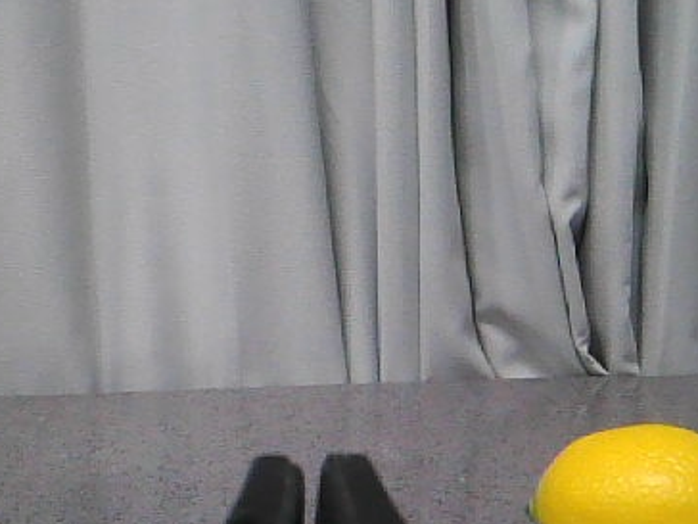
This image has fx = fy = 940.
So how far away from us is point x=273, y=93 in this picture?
Around 70.6 centimeters.

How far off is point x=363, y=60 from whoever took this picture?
Its depth is about 72.4 centimeters.

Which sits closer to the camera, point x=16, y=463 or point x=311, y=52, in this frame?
Closer: point x=16, y=463

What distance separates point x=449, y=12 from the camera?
Maybe 71.7 centimeters.

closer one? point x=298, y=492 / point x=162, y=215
Point x=298, y=492 is nearer.

